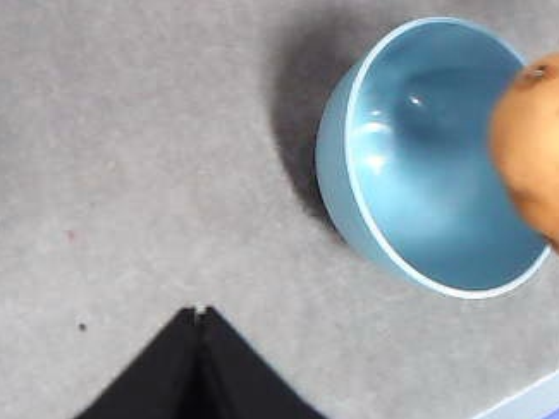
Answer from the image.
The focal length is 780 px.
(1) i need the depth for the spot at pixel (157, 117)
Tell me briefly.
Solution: 32.9 centimeters or so.
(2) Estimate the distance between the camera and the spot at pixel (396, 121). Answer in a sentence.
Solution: I'd estimate 39.1 centimeters.
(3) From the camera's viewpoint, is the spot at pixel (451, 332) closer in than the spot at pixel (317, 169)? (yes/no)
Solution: No.
